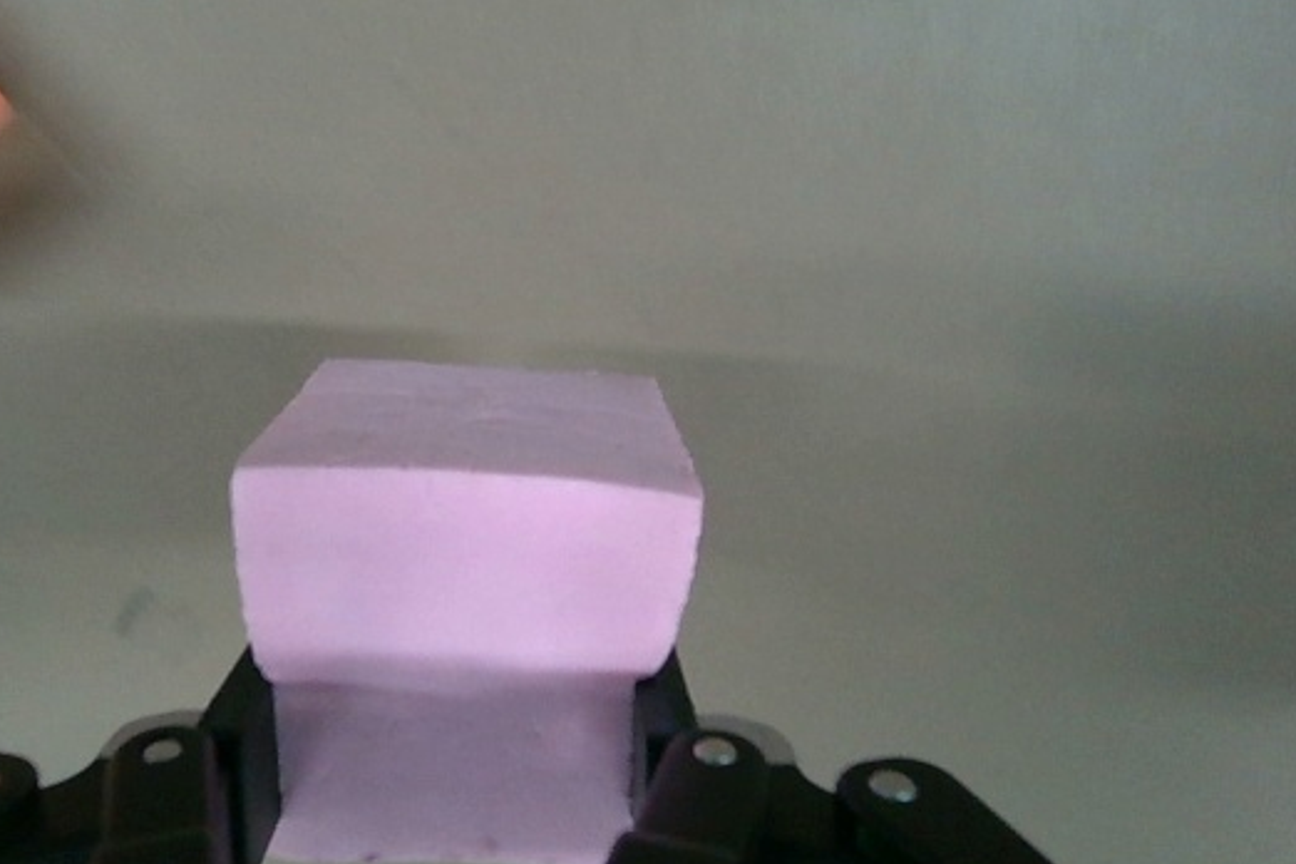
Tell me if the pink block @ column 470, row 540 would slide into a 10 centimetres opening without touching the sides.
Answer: Yep.
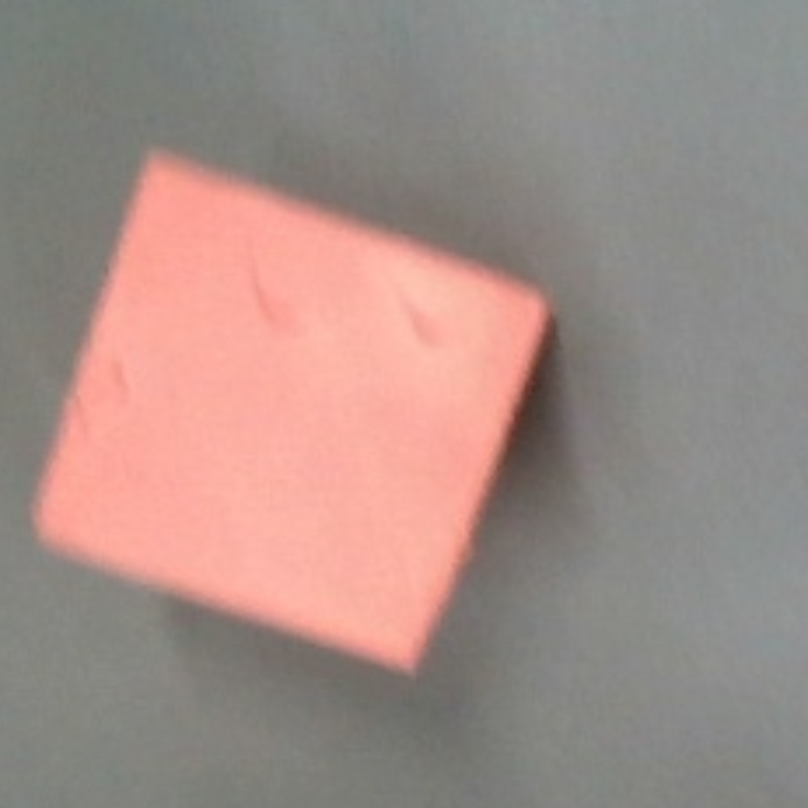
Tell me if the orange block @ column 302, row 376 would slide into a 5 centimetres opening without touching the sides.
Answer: Nope.
